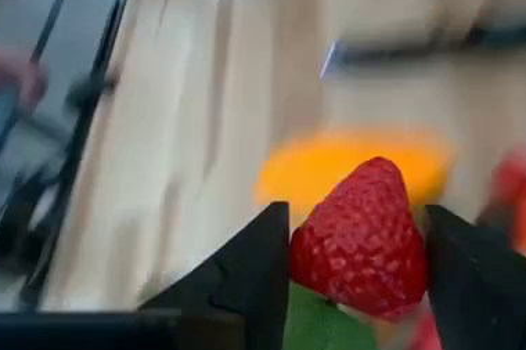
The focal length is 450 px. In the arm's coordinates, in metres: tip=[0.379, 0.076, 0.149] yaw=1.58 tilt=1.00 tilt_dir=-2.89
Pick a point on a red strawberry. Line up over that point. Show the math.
Red strawberry: pixel (359, 262)
Going straight down, the gripper lands at: (359, 223)
Gap right in the picture ≈ 0.003 m
Gap up in the picture ≈ -0.015 m
Picture right, in the arm's axes = (cos(yaw), sin(yaw)) = (cos(1.58), sin(1.58)) = (-0.009, 1.000)
Picture up, in the arm's axes = (-sin(yaw), cos(yaw)) = (-1.000, -0.009)
Move = gap right * picture right + gap up * picture up = 0.003 * (-0.009, 1.000) + (-0.015) * (-1.000, -0.009) = (0.015, 0.003) m
New position = tip + move = (0.379, 0.076) + (0.015, 0.003) = (0.394, 0.079) m
Length of the move = sqrt(0.015^2 + 0.003^2) = 0.015 m
Lined up before the move (within 0.02 m)? 0.015 < 0.02, so yes
